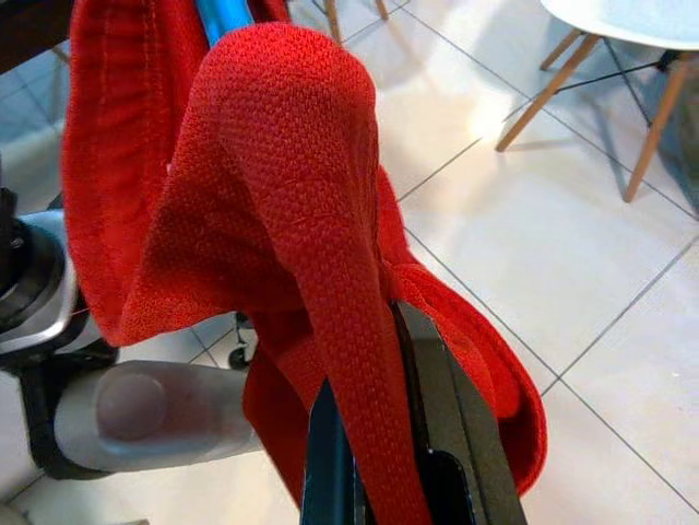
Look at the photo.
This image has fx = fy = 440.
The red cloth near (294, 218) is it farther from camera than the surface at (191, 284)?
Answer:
No.
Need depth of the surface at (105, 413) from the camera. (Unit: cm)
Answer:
31.5 cm.
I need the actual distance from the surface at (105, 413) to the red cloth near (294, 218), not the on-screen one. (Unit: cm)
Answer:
32.3 cm.
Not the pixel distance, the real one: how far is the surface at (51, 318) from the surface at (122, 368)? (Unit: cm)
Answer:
7.0 cm.
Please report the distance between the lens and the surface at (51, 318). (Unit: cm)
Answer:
28.8 cm.
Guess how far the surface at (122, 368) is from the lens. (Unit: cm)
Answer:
33.8 cm.
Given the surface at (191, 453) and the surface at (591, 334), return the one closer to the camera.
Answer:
The surface at (191, 453).
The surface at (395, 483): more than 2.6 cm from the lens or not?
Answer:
Yes.
